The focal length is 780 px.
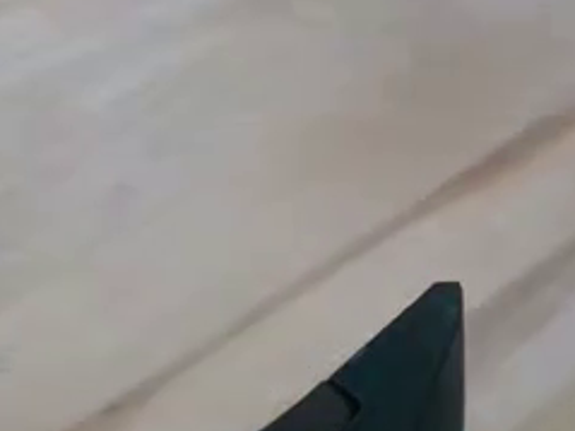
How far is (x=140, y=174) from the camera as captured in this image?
12.01 inches

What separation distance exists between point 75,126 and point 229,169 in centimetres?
5.7

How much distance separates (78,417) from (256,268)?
0.077 m

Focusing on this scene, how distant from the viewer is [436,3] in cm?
32.4

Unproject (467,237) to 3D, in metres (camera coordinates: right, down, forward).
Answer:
(0.073, 0.009, 0.309)

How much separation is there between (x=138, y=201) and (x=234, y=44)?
2.79 inches

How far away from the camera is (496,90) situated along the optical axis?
320 mm

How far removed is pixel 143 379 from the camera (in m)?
0.294

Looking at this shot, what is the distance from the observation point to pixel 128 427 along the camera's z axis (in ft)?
0.954

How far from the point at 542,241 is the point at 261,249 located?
11.4 centimetres

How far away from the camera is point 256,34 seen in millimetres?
316

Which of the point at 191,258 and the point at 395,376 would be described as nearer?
the point at 395,376

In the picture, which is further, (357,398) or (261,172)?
(261,172)

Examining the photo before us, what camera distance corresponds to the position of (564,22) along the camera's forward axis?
32.7cm

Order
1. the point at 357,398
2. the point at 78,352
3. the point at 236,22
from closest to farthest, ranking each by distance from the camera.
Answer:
the point at 357,398 → the point at 78,352 → the point at 236,22

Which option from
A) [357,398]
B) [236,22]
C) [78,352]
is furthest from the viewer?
[236,22]

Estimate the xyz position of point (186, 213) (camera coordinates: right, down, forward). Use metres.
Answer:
(-0.035, -0.001, 0.304)

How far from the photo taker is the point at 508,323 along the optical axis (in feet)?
0.997

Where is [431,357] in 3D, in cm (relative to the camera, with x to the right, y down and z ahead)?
(1.5, 1.5, 8.0)

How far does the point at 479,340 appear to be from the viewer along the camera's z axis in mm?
302

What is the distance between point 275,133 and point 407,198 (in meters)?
0.058

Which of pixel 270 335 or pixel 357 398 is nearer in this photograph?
pixel 357 398

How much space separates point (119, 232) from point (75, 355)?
0.044 metres
